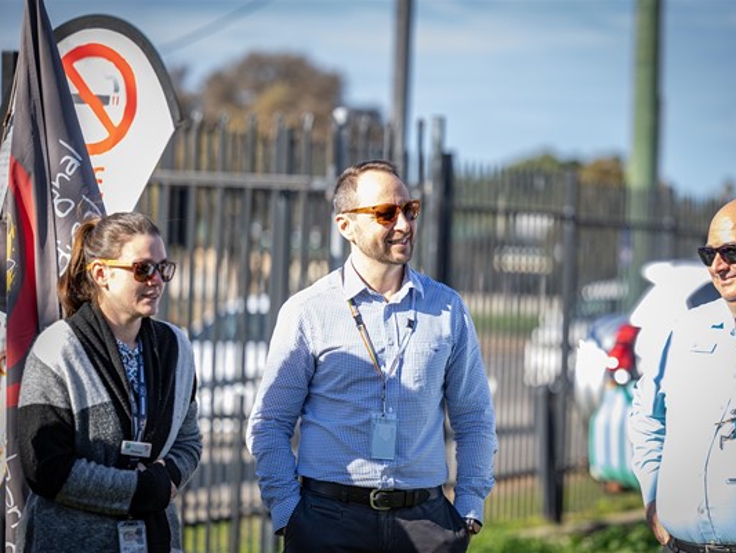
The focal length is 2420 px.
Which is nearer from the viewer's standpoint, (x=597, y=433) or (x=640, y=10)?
(x=597, y=433)

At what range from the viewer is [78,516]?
725 centimetres

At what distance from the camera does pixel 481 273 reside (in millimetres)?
18417

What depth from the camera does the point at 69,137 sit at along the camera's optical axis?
8.45 metres

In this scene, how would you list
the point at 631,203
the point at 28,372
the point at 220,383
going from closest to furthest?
the point at 28,372
the point at 220,383
the point at 631,203

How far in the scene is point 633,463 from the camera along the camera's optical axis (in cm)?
878

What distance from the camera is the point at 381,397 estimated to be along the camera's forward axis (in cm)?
811

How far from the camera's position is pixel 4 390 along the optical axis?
27.3ft

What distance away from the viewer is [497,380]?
19.3m

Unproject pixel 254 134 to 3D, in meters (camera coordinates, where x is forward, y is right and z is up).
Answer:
(13.92, -0.65, 0.81)

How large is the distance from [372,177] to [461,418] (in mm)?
935

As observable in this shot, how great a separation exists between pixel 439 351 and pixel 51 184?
1454 mm

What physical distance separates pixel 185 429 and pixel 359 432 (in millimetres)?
581

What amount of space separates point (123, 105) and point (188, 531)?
6145 millimetres

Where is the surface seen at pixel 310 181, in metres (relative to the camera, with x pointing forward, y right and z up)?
(14.27, -0.34, 0.56)

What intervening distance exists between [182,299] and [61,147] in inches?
207

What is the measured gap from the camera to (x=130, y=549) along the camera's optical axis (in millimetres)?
7293

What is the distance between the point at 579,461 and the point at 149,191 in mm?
8572

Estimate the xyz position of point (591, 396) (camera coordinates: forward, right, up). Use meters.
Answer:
(19.57, 1.81, -0.97)

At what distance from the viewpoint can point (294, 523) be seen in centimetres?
809

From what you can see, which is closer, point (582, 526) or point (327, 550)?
point (327, 550)

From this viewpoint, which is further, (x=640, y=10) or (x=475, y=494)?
(x=640, y=10)

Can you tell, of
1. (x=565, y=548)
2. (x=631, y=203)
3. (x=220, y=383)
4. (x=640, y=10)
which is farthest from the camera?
(x=640, y=10)
